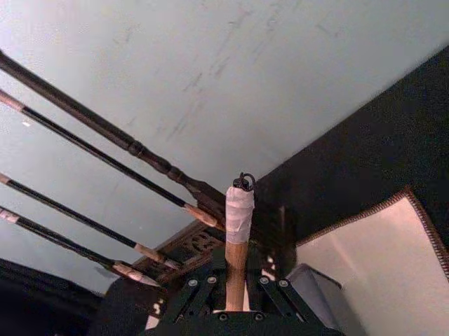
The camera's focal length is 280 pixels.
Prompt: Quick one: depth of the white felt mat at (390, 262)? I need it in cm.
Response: 21.3

